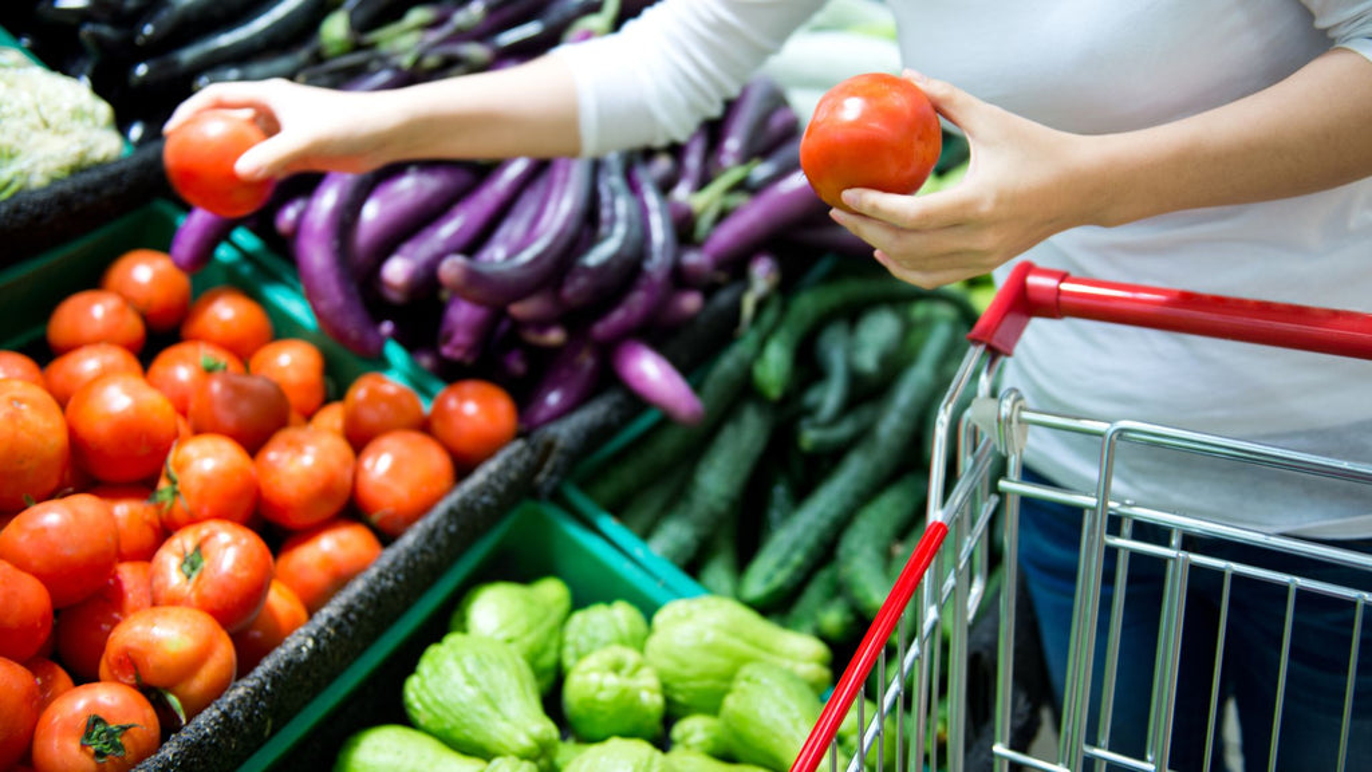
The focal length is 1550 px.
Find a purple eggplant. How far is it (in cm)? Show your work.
Position in the image: (334, 264)
Edges: (324, 176), (350, 350)
Size in the image = √((350 − 324)² + (350 − 176)²) = 176 px
Real size ≈ 13.6 cm
Depth = focal length × real size ÷ size in the image = 1550 × 13.6 ÷ 176 = 119.8 cm
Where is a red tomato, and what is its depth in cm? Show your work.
Position in the image: (870, 138)
Edges: (800, 165), (934, 111)
Size in the image = √((934 − 800)² + (165 − 111)²) = 144 px
Real size ≈ 7.3 cm
Depth = focal length × real size ÷ size in the image = 1550 × 7.3 ÷ 144 = 78.6 cm
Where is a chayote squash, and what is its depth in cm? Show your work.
Position in the image: (724, 650)
Edges: (643, 650), (830, 652)
Size in the image = √((830 − 643)² + (652 − 650)²) = 187 px
Real size ≈ 13.0 cm
Depth = focal length × real size ÷ size in the image = 1550 × 13.0 ÷ 187 = 107.8 cm
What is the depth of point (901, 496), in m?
1.329
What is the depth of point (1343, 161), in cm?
78.2
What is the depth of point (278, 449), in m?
1.053
